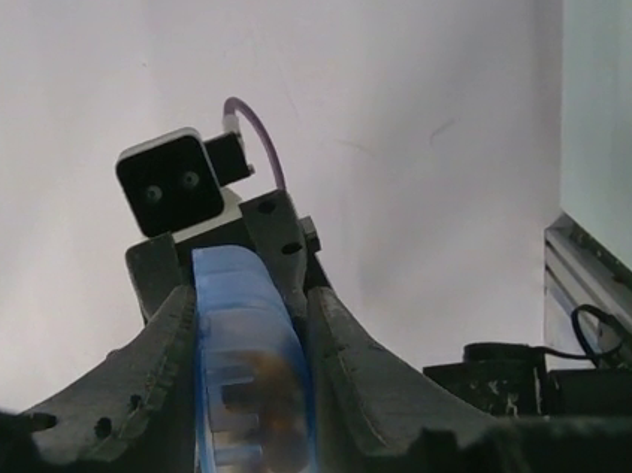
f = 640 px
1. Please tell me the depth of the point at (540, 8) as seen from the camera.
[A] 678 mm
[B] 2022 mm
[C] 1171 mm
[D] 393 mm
A
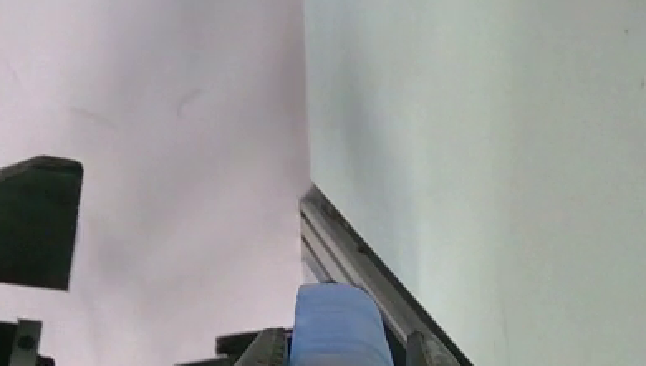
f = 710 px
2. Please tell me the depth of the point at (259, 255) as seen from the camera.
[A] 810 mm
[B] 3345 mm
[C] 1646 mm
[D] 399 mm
A
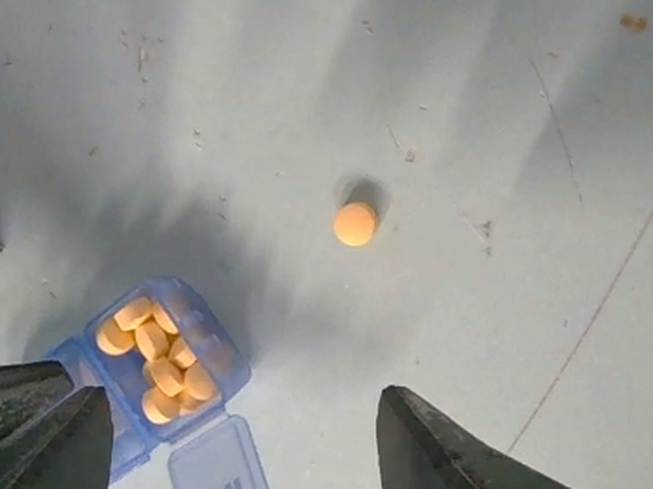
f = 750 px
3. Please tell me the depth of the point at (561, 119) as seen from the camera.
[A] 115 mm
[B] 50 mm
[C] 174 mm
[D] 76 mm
C
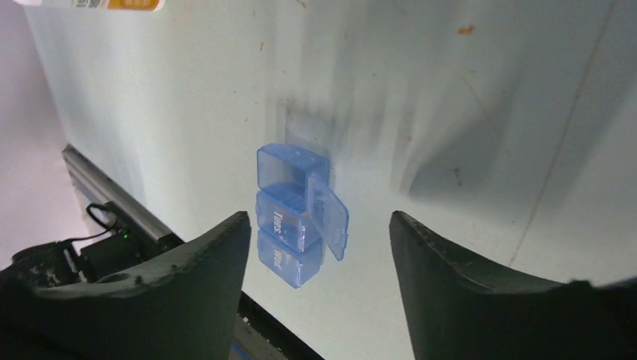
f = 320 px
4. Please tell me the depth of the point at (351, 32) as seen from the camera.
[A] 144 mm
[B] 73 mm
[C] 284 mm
A
